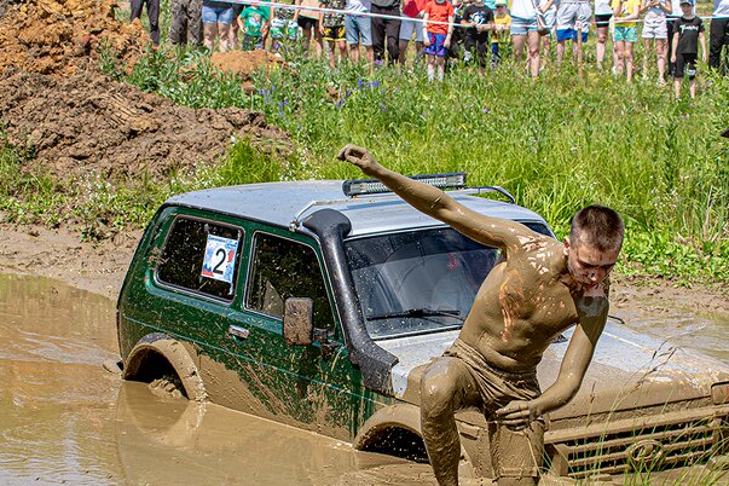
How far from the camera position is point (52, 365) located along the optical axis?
1055 centimetres

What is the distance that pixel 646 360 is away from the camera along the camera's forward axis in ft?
24.6

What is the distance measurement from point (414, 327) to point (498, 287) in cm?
189

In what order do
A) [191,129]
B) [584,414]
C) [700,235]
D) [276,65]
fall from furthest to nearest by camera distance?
[276,65] > [191,129] > [700,235] > [584,414]

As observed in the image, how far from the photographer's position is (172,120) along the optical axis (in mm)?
16717

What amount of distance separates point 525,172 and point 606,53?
21.6ft

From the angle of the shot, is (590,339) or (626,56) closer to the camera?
(590,339)

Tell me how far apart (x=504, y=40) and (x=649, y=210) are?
6.95m

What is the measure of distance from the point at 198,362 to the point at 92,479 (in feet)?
4.03

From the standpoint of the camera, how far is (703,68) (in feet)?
55.7

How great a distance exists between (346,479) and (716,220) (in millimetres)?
7467

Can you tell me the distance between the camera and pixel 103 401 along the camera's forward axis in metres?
9.50

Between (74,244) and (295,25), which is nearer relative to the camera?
(74,244)

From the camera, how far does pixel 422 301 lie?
7.98 m

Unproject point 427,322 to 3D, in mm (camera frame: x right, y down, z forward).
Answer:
(361, 454, 7916)

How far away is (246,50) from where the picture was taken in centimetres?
2074

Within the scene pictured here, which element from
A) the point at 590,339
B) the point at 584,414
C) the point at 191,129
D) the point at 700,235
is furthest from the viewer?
the point at 191,129

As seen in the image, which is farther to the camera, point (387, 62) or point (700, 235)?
point (387, 62)

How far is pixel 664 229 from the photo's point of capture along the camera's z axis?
13950mm

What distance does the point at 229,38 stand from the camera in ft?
68.1

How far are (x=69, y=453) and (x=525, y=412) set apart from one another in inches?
141

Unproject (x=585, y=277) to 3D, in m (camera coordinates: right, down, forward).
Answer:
(0.92, 0.14, 5.74)

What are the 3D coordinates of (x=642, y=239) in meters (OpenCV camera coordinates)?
(2.75, -0.03, 13.62)
